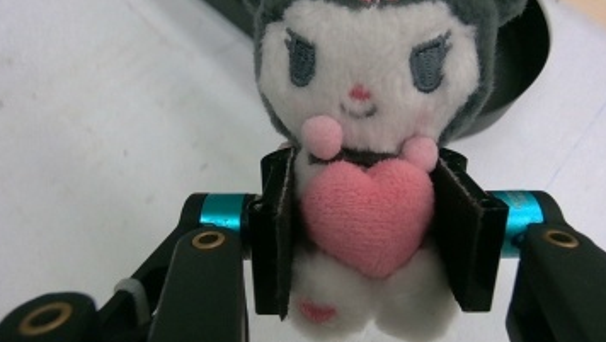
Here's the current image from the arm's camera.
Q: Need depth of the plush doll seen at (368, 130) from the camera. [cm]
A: Roughly 8.4 centimetres
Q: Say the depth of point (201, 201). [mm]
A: Roughly 85 millimetres
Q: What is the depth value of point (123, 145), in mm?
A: Roughly 212 millimetres
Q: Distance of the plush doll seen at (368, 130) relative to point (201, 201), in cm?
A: Roughly 4.1 centimetres
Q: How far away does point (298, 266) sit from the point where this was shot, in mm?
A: Roughly 88 millimetres
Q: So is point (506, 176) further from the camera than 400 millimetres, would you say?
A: No
